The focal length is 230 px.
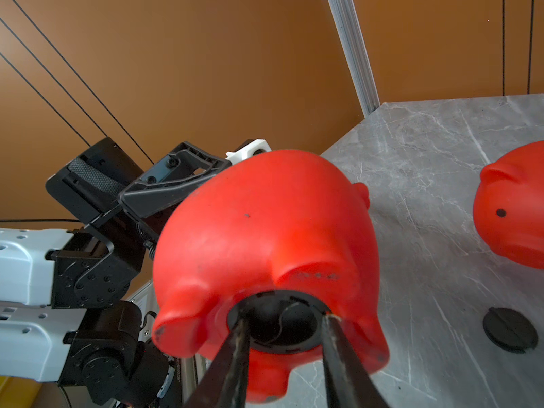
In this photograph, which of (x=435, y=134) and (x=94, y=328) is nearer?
(x=94, y=328)

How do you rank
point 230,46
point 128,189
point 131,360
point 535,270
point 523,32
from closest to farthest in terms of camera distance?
point 128,189 → point 535,270 → point 131,360 → point 523,32 → point 230,46

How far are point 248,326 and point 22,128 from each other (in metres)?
0.62

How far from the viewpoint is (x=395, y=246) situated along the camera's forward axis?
314 millimetres

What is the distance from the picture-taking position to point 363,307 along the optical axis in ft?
0.27

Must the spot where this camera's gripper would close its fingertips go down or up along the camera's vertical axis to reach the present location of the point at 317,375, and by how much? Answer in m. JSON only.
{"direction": "down", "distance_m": 0.129}

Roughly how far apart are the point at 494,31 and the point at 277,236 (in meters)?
0.60

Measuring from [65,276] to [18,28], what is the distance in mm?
464

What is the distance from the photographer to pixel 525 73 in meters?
0.39

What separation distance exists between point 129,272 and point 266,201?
0.23 m

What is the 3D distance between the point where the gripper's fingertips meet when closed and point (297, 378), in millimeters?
218

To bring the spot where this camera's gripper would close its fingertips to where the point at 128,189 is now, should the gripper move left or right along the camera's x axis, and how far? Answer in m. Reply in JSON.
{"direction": "left", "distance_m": 0.106}

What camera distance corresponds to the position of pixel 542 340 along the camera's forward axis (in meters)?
0.18

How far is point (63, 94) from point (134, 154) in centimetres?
15.0

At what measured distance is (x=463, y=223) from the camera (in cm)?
28.4

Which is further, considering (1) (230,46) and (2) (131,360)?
(1) (230,46)

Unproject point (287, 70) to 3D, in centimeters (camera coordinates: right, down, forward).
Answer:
(4.3, -33.3, 60.2)

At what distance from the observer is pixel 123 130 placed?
51.6 cm

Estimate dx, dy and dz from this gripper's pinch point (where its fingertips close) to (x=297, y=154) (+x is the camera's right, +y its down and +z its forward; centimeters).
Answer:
(0.5, -7.0, 0.7)

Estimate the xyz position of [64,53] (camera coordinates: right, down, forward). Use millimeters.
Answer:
(-387, -264, 449)

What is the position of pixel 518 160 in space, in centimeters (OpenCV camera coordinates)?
(22.4, -3.7, 19.2)

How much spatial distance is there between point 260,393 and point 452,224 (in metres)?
0.32

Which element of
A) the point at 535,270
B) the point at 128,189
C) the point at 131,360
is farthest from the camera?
the point at 131,360

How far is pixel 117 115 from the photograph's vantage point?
1.653 ft

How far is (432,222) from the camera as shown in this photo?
0.31 metres

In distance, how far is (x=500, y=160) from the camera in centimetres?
21.0

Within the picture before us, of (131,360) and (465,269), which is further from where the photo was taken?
(131,360)
